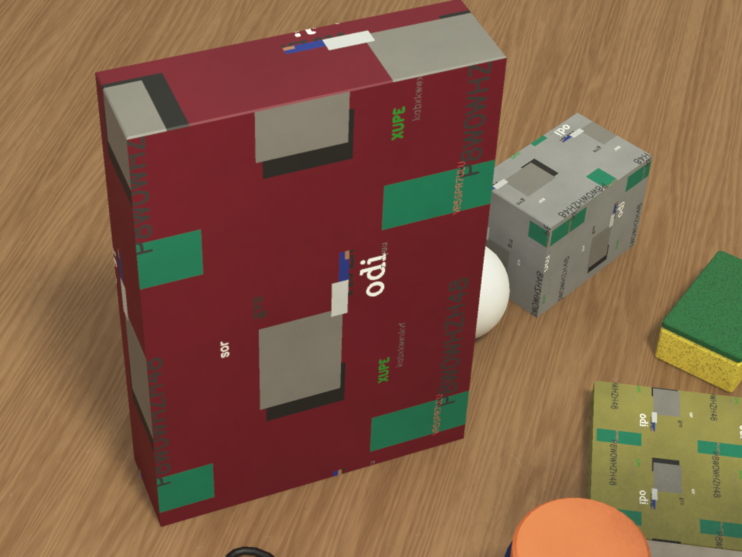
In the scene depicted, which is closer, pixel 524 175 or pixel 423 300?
pixel 423 300

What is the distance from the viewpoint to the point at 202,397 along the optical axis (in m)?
0.858

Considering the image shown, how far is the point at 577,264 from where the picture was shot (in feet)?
3.476

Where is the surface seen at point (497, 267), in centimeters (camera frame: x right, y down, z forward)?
(8.0, -0.7, 100.6)

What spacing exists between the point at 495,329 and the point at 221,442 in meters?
0.236

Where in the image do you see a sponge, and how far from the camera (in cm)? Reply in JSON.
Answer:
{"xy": [708, 325], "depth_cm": 100.8}

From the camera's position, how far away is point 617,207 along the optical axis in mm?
1060

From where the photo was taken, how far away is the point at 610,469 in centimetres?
93.6

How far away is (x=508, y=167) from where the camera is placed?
104.3cm

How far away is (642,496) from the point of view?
922mm

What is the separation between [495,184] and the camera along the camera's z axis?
1.029m

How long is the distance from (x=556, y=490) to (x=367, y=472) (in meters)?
0.114

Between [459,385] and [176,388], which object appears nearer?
[176,388]

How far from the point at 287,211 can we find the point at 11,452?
0.276m

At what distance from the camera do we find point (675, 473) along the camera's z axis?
0.936m

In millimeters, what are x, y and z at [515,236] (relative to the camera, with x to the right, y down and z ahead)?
(93, -27, 1030)

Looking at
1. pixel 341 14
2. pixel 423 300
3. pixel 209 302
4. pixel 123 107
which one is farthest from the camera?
pixel 341 14

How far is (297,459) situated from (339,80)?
0.260m
